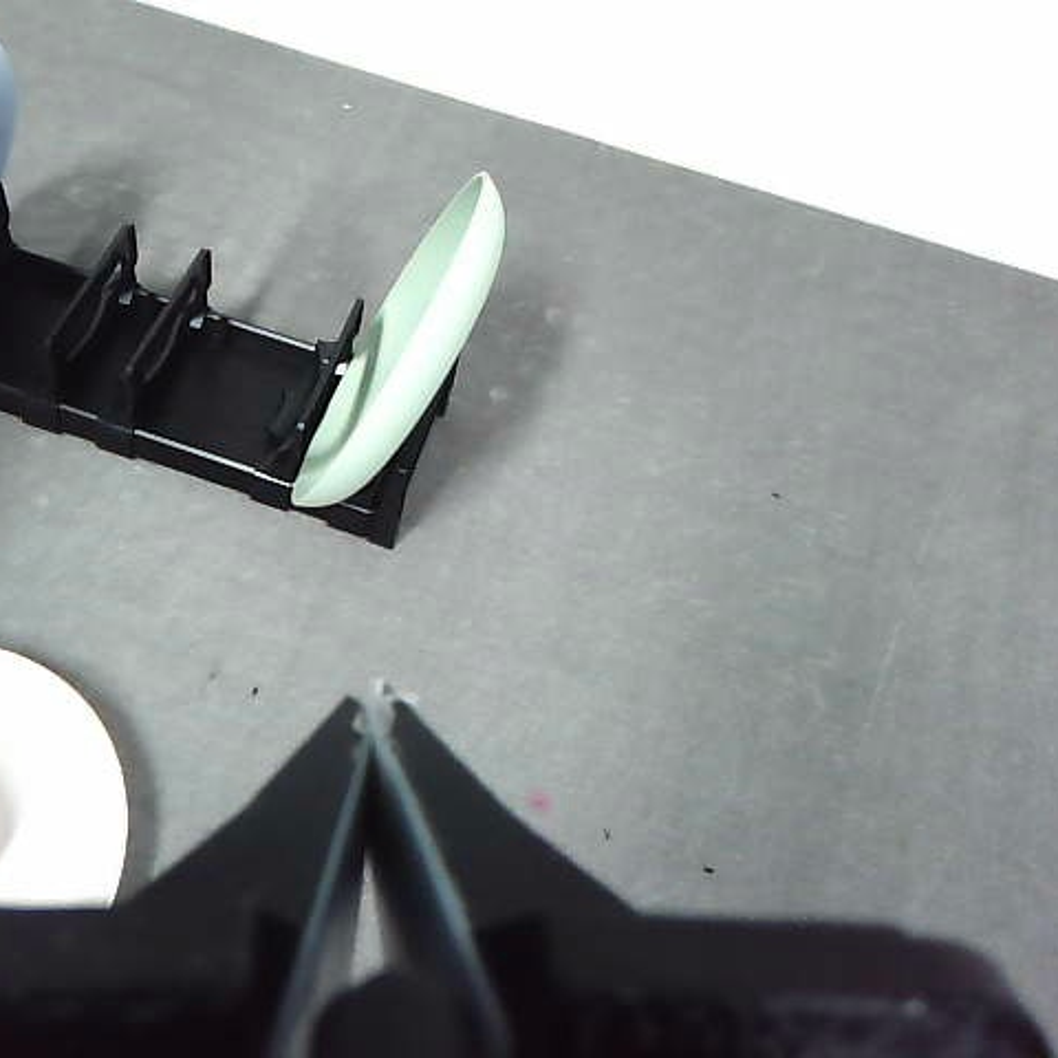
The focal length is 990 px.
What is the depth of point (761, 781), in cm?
53.4
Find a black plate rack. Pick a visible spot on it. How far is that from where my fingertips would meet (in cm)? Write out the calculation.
Where the fingertips would meet: pixel (382, 717), depth ≈ 13.4 cm
Black plate rack: pixel (98, 358), depth ≈ 61.9 cm
Forward = object depth − fingertip depth = 61.9 − 13.4 = 48.5 cm
Right of the fingertips ≈ -17.7 cm
Down from the fingertips ≈ -13.0 cm
Total distance = √(forward² + right² + down²) = √(48.5² + (-17.7)² + (-13.0)²) = 53.2 cm
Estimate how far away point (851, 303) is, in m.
0.731
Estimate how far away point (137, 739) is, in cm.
51.3
